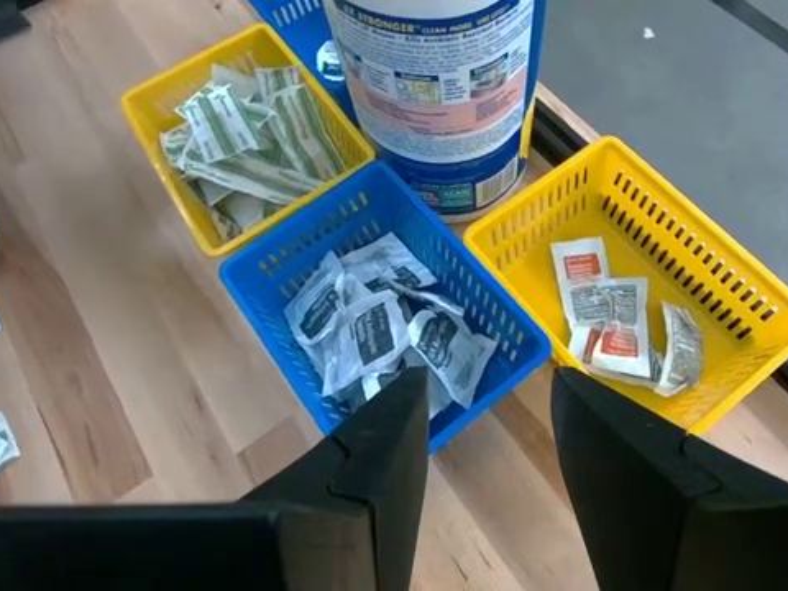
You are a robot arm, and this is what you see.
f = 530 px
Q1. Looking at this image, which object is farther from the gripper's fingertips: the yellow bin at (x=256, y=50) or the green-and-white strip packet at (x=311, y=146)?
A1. yellow bin

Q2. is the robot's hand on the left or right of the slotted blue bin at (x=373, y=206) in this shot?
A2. right

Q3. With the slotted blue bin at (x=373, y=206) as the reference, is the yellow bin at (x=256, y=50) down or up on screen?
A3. up

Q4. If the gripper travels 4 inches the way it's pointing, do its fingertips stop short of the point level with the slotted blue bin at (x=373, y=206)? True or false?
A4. True.

